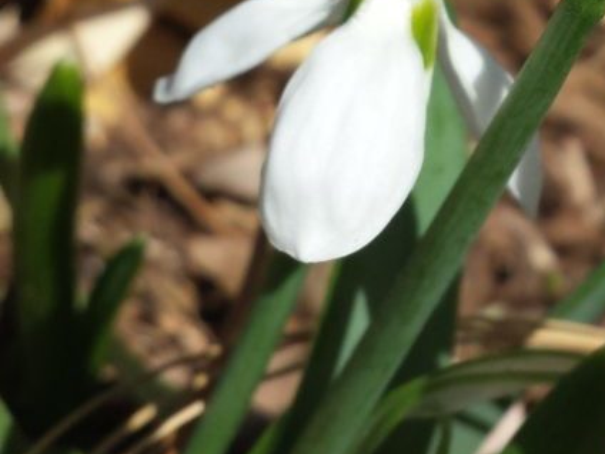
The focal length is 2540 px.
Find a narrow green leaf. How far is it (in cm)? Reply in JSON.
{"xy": [49, 254], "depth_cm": 21.5}
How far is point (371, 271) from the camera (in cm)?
20.2
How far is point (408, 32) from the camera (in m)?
0.174
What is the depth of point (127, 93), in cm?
31.9
